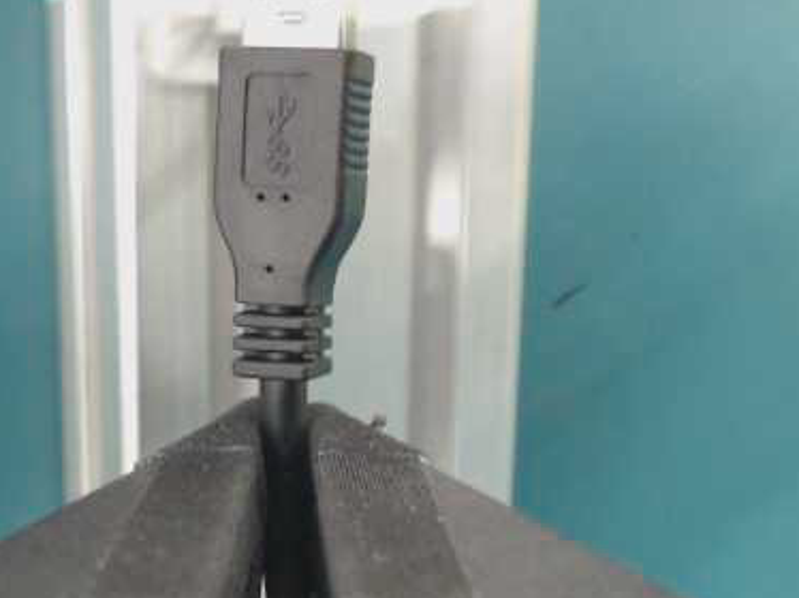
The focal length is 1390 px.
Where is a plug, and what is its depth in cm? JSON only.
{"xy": [293, 107], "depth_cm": 12.8}
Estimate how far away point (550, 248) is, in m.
0.234
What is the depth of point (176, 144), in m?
0.168
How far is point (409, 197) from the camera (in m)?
0.186
